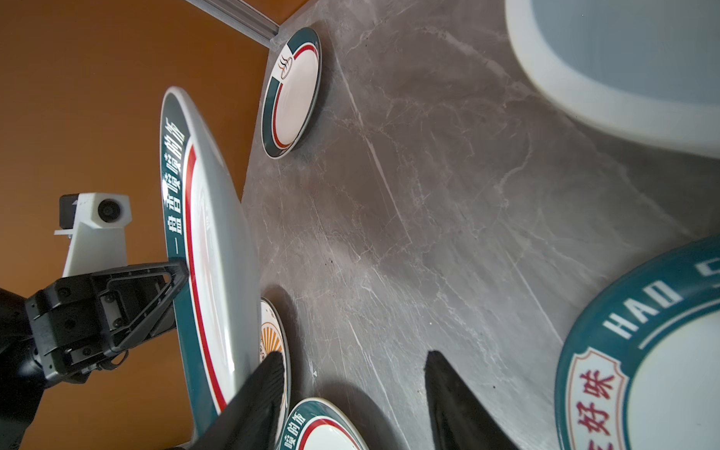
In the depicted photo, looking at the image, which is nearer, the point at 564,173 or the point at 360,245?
the point at 564,173

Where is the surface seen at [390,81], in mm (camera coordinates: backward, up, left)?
(-281, 148, -33)

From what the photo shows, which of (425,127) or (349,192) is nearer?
(425,127)

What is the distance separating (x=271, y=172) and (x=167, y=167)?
30.6 cm

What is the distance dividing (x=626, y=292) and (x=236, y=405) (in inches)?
6.83

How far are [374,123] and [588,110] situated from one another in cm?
23.0

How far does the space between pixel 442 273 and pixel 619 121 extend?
0.498 feet

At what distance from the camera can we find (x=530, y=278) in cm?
17.1

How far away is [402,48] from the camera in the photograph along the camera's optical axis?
0.273 meters

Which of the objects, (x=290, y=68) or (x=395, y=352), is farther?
(x=290, y=68)

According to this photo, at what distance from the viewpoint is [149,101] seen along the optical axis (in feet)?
1.630

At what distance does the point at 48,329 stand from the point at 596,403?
35.8 cm

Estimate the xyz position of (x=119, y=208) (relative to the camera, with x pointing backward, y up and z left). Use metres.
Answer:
(-0.252, 0.016, 0.239)

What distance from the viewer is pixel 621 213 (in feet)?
0.470

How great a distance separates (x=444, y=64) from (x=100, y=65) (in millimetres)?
601

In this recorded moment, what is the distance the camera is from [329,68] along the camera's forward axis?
0.380m

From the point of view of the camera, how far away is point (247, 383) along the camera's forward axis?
76 mm

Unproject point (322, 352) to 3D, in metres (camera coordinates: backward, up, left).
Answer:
(-0.320, -0.145, 0.047)

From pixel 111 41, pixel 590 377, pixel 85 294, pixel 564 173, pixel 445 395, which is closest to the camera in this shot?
pixel 445 395

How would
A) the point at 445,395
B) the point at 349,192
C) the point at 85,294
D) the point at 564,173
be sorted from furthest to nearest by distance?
the point at 349,192
the point at 85,294
the point at 564,173
the point at 445,395

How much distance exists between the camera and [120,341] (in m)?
0.214

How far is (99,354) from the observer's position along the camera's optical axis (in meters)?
0.214

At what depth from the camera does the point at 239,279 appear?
0.101m
